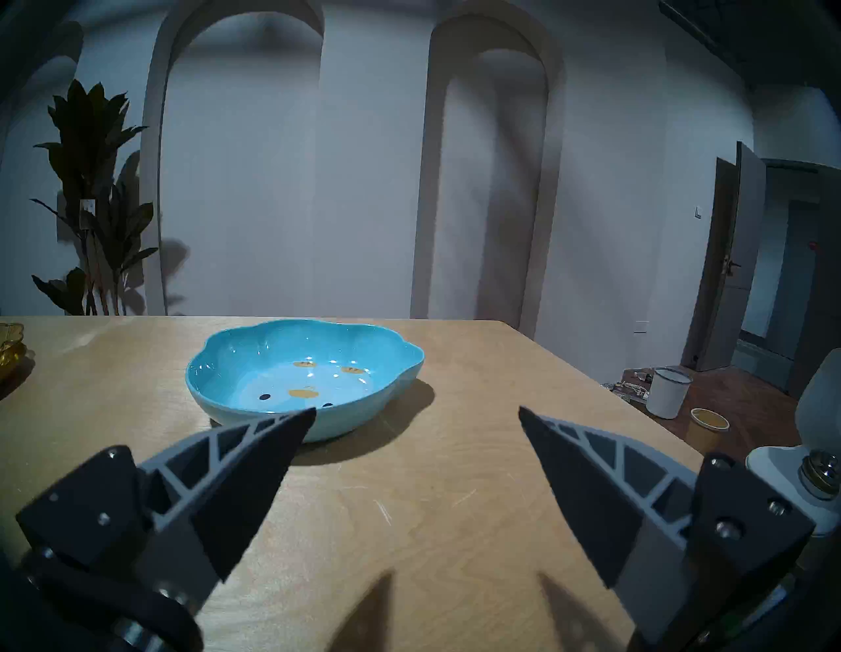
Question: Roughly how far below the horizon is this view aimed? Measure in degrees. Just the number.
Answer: 17

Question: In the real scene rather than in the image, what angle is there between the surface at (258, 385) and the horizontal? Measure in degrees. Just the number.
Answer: 1

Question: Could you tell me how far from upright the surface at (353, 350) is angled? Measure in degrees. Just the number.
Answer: 25

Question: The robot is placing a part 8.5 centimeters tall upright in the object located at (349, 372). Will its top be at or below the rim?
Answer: nope

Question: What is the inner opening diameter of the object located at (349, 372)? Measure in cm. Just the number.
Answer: 21.7

